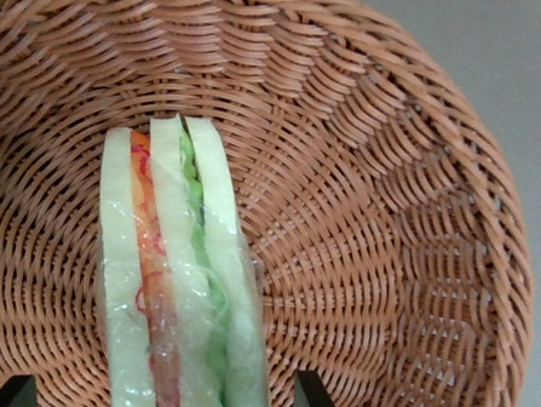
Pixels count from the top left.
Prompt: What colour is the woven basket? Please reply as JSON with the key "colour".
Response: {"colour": "reddish-brown"}

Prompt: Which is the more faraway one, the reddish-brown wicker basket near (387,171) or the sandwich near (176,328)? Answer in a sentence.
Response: From the camera's viewpoint, the farther of the reddish-brown wicker basket near (387,171) and the sandwich near (176,328) is the reddish-brown wicker basket.

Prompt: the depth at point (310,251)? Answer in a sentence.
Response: Relative to the camera, point (310,251) sits at a depth of 23.3 cm.

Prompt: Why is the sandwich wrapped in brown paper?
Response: The sandwich is actually in clear plastic wrap, not brown paper.

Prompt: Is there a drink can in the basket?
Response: No, there isn't.

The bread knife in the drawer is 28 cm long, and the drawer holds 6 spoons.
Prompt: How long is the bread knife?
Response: The bread knife is 28 cm long.

